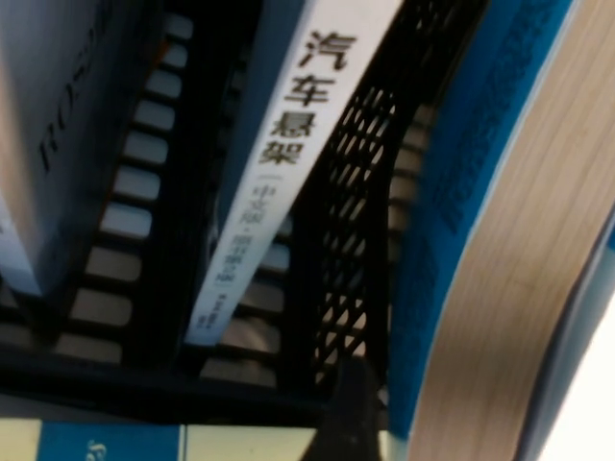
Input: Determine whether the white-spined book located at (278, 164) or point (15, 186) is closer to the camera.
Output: The white-spined book located at (278, 164) is closest.
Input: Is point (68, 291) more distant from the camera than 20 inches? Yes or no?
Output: no
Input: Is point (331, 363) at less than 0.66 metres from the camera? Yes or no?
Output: yes
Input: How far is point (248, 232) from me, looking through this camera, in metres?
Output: Point (248, 232) sits about 0.139 metres away.
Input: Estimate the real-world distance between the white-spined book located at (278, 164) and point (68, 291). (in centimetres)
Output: Around 19.0 centimetres.
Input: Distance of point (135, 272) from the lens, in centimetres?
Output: Around 29.4 centimetres.
